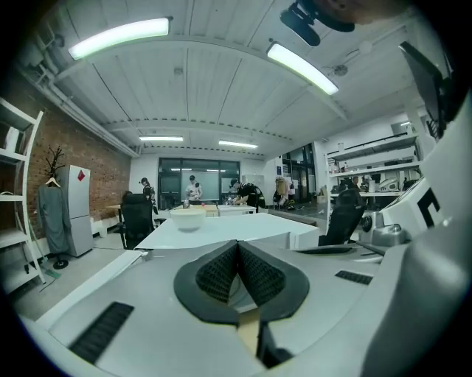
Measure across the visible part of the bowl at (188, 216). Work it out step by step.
Actual size ≈ 8.7 cm
Edge pixels: (172, 219), (204, 219)
Apparent size = 204 − 172 = 32 px
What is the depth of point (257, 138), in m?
3.08
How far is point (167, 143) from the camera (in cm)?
343.8
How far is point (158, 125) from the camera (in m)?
2.15
